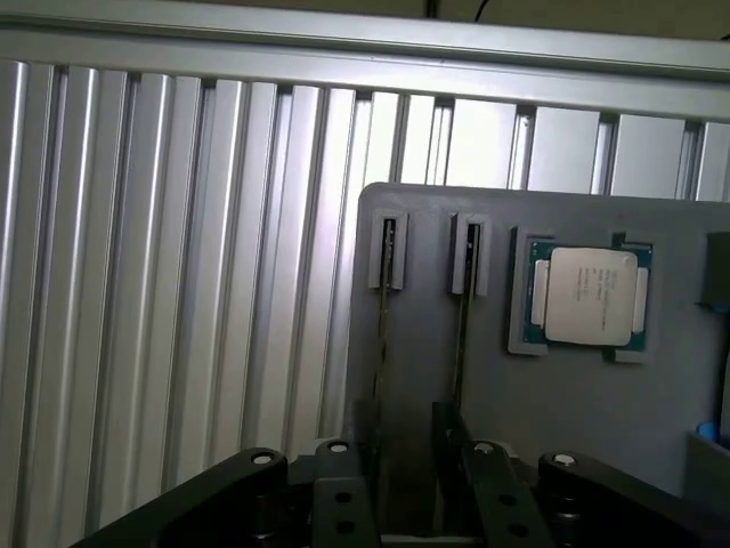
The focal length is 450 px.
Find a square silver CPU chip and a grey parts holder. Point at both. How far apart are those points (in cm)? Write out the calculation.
Square silver CPU chip: at (591, 284), depth ≈ 19.5 cm
Grey parts holder: at (624, 408), depth ≈ 20.8 cm
Difference in the image plane ≈ 6.2 cm
Depth difference = 20.8 − 19.5 = 1.3 cm
Total distance = √(difference in the image plane² + depth difference²) = √(6.2² + 1.3²) = 6.3 cm
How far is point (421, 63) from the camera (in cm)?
22.4
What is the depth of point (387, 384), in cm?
21.4
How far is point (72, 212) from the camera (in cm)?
23.8
